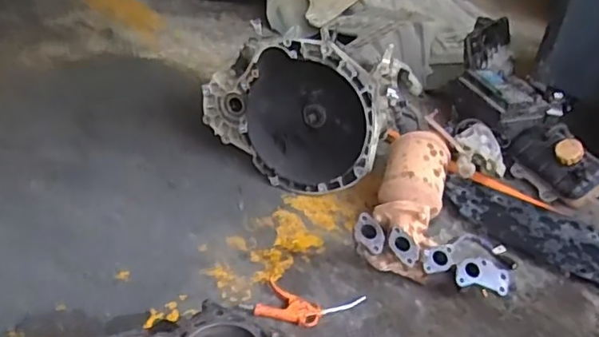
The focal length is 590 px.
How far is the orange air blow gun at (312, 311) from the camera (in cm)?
110.8
